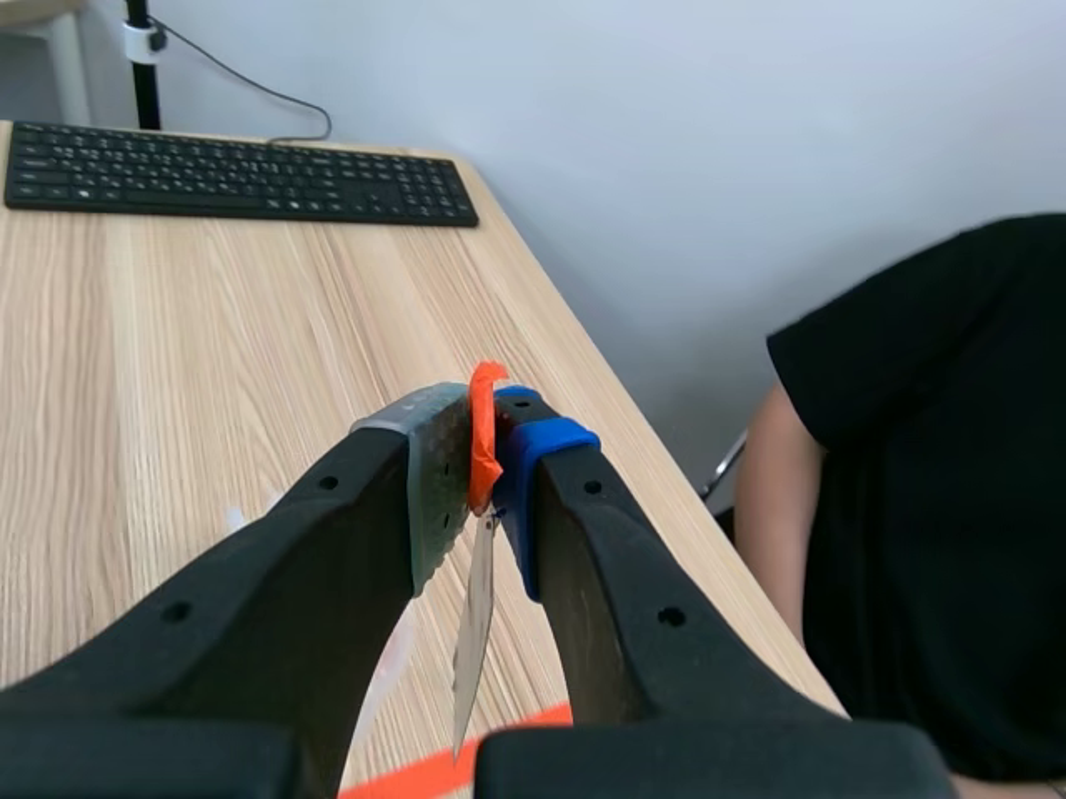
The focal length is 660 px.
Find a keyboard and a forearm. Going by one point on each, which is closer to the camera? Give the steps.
Keyboard: pixel (64, 167), depth: about 55.8 cm
Forearm: pixel (778, 478), depth: about 66.2 cm
Compare the depths: 55.8 < 66.2
Closer to the camera: keyboard
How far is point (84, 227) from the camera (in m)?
0.539
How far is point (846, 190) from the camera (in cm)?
73.4
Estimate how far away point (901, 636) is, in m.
0.574
